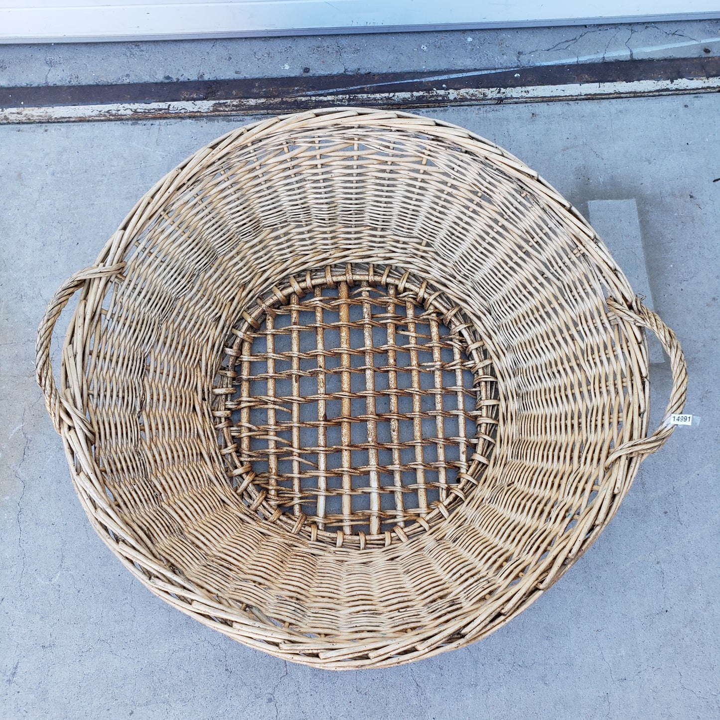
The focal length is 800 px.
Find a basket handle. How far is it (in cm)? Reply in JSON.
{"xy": [675, 369], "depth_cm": 79.4}
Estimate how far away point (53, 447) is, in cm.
104.6
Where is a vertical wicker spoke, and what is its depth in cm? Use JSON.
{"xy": [346, 404], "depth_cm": 100.5}
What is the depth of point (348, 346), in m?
1.019
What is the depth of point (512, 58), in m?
1.129
